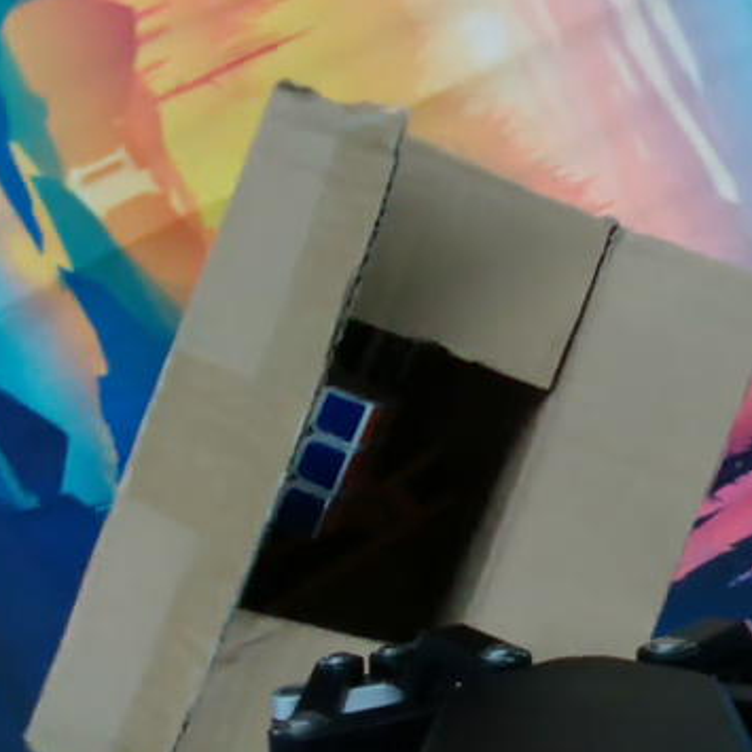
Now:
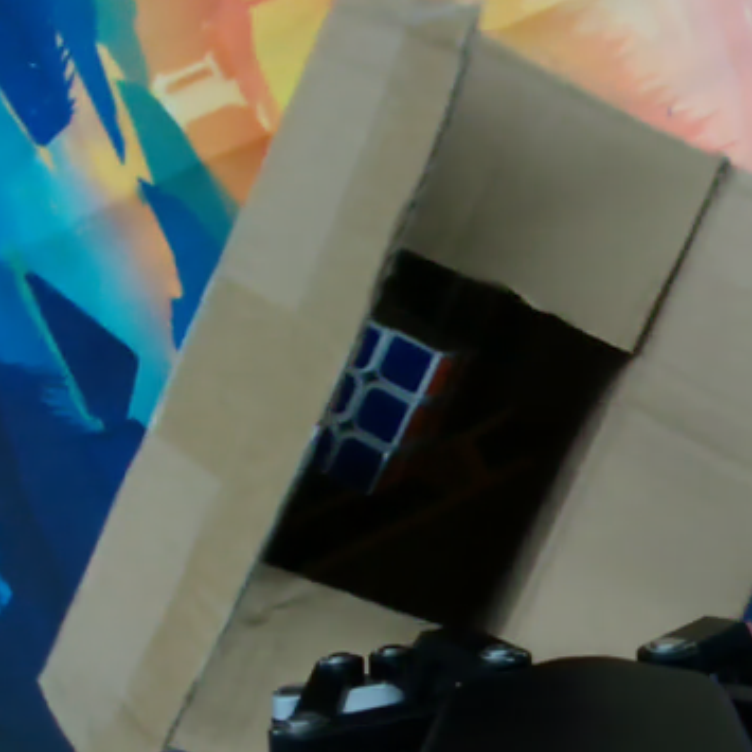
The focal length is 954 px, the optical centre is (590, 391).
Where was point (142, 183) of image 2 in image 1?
[63, 271]
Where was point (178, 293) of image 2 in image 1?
[104, 371]
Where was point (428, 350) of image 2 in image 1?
[361, 402]
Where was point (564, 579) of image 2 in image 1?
[507, 593]
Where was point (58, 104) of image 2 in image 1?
out of view
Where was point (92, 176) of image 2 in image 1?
[11, 268]
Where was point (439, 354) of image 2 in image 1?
[371, 405]
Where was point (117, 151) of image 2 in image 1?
[35, 242]
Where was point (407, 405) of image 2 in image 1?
[345, 454]
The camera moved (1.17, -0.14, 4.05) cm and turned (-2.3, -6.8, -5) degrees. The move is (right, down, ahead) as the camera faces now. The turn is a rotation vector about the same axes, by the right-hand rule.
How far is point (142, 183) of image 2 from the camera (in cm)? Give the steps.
In image 1: (63, 271)
Lens distortion: small
With the camera's turn undone = (63, 271) rotated by (2.3, 6.8, 5) degrees = (212, 201)
Parallax in x = 212 - 142 = 70 px
Pixels from centre = 212 - 590 = -378 px
Depth = (focal length * move right - pixels from centre * move ahead) / parallax = (954 * 1.17 - (-378) * 4.05) / 70 = (1116.18 - (-1530.9)) / 70 = 2647.08 / 70 = 37.8 cm
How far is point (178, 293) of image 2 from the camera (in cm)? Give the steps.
In image 1: (104, 371)
Lens distortion: small
With the camera's turn undone = (104, 371) rotated by (2.3, 6.8, 5) degrees = (243, 299)
Parallax in x = 243 - 178 = 65 px
Pixels from centre = 243 - 590 = -347 px
Depth = (focal length * move right - pixels from centre * move ahead) / parallax = (954 * 1.17 - (-347) * 4.05) / 65 = (1116.18 - (-1405.35)) / 65 = 2521.53 / 65 = 38.8 cm
